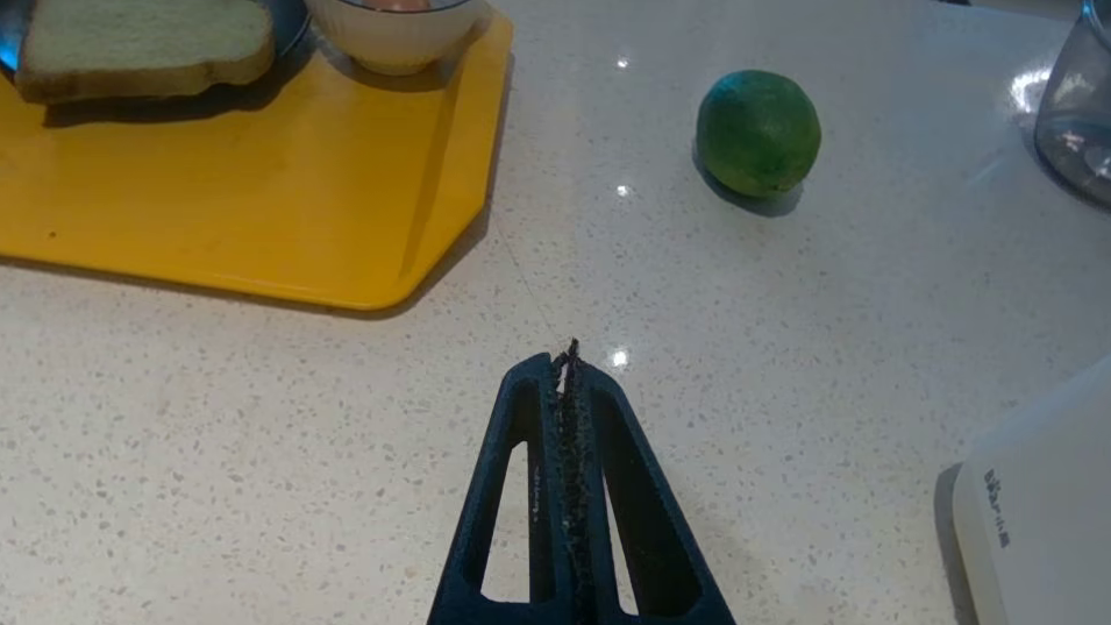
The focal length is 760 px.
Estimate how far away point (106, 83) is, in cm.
40.9
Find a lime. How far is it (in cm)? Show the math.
Location: (757, 140)
Opposite edges: (749, 196), (768, 72)
Span in pixels = √((768 - 749)² + (196 - 72)²) = 125 px
Real span ≈ 6.7 cm
Depth = focal length × real span / span in pixels = 760 × 6.7 / 125 = 40.7 cm
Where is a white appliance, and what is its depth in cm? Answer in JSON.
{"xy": [1089, 491], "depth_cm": 26.6}
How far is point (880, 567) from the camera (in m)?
0.339
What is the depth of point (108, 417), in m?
0.336
